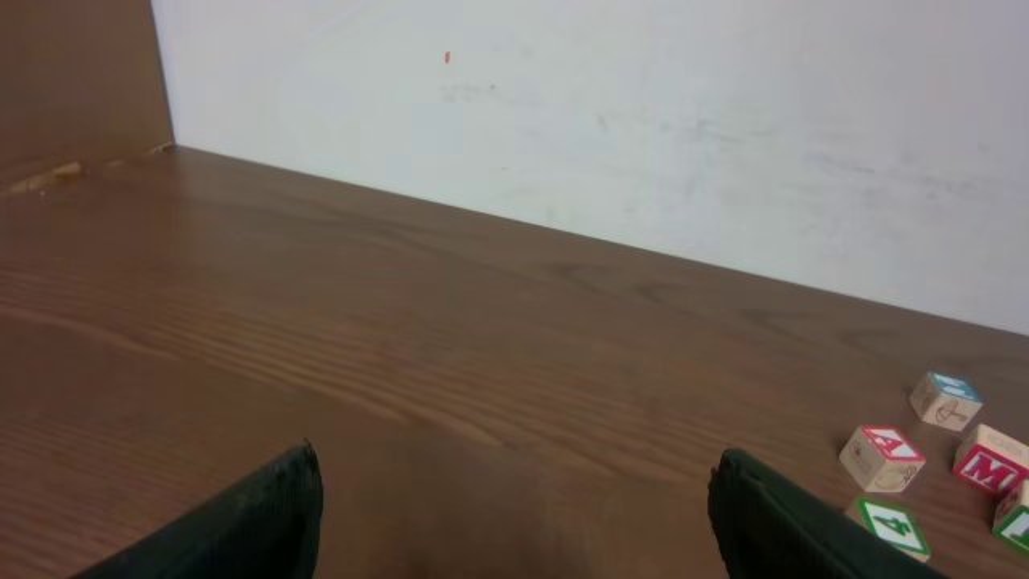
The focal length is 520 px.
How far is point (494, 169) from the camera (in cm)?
60.0
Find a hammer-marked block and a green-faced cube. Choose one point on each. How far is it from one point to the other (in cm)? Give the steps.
Hammer-marked block: at (880, 457), depth ≈ 32.5 cm
Green-faced cube: at (888, 520), depth ≈ 27.9 cm
Offset in the image plane ≈ 3.3 cm
Depth offset = 32.5 − 27.9 = 4.6 cm
Total distance = √(offset in the image plane² + depth offset²) = √(3.3² + 4.6²) = 5.7 cm
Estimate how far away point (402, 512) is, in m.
0.272
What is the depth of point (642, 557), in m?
0.271
